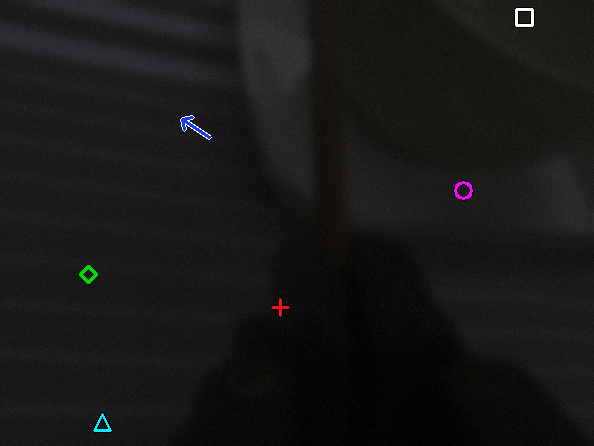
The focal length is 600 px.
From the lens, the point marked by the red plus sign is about 8.2 centimeters away.
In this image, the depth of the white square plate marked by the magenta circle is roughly 21.6 centimeters.
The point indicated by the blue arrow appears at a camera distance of 19.4 centimeters.
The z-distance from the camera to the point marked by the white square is 24.0 centimeters.
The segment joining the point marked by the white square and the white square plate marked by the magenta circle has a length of 7.9 centimeters.
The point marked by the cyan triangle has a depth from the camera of 13.3 centimeters.
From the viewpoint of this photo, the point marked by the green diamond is 15.2 centimeters away.
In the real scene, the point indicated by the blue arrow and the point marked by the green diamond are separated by 6.5 centimeters, point to point.
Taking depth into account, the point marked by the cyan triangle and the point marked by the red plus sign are 7.5 centimeters apart.
